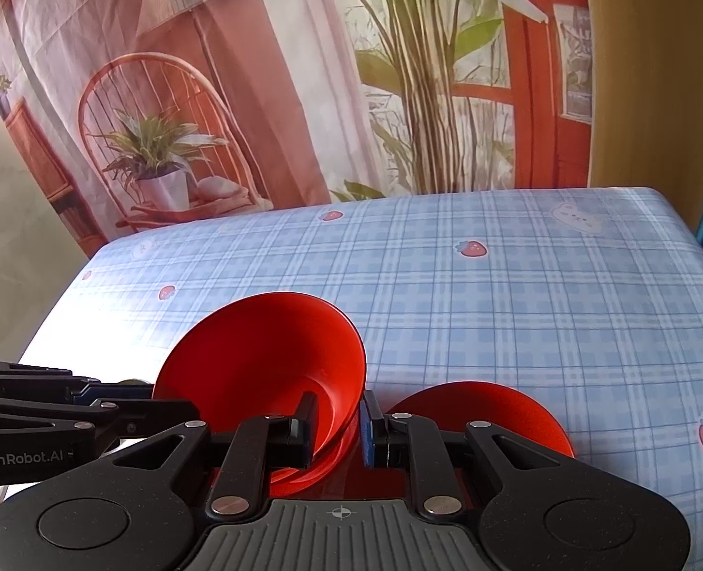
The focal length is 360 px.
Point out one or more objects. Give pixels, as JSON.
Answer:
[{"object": "red dish", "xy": [479, 417]}]

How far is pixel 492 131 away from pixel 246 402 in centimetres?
42.9

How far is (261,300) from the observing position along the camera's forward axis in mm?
195

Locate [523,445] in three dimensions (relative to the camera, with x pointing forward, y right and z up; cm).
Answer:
(7.4, 4.2, -3.8)

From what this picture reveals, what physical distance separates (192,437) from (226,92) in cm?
54.2

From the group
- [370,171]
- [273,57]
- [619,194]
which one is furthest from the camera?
[370,171]

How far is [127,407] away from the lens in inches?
5.27

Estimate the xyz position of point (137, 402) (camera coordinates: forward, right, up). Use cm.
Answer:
(13.8, -9.8, -5.2)

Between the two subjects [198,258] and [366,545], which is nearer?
[366,545]

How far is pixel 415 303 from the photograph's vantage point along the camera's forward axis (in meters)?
0.313

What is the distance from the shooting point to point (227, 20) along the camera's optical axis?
38.3 centimetres

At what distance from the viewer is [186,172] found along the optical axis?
606 mm

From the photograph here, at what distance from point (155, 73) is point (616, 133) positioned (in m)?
0.689

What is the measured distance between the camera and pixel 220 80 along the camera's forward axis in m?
0.460

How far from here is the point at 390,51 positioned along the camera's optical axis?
1.267 ft

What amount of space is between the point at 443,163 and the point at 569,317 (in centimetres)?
30.6

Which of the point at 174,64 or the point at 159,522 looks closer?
the point at 159,522

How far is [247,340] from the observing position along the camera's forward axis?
0.198m
